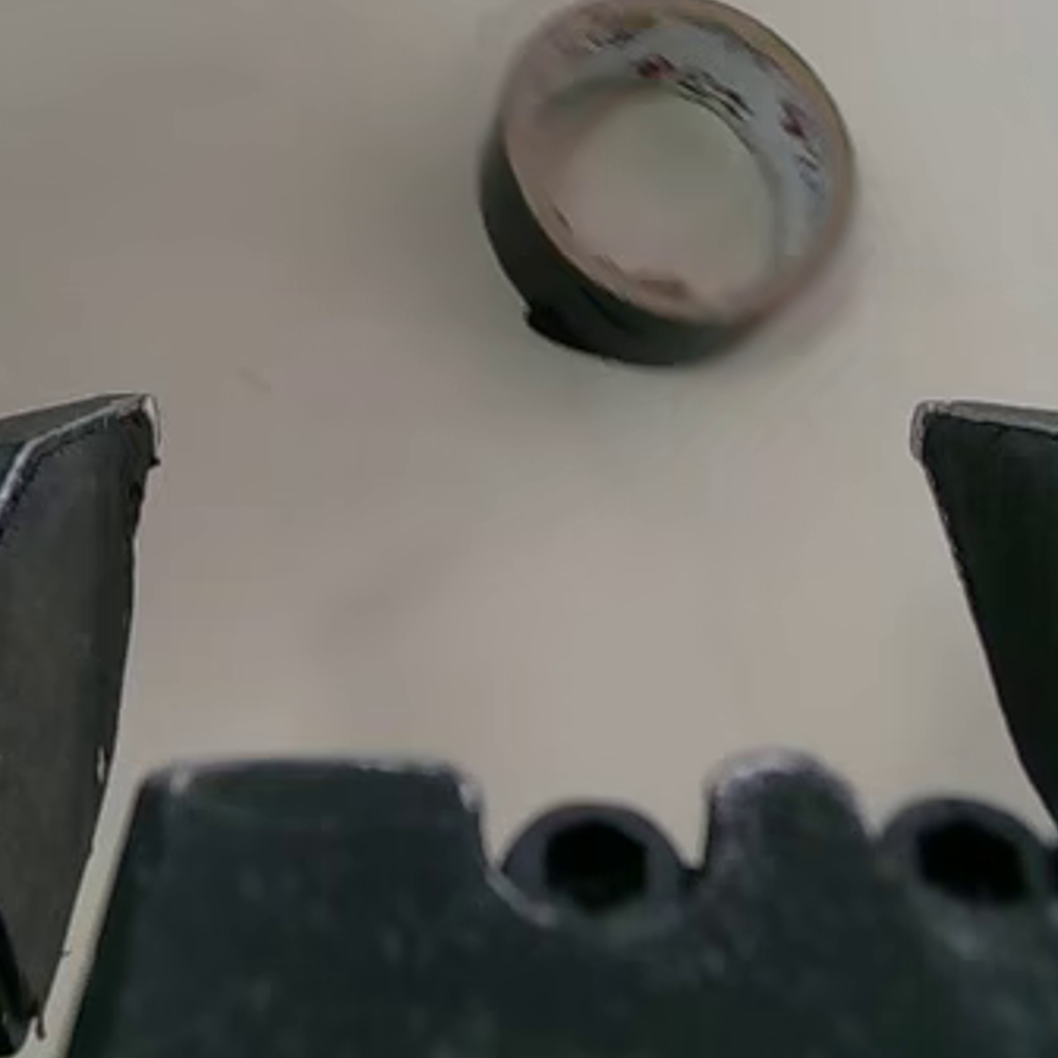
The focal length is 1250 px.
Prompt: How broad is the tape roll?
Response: Approximately 2.2 inches.

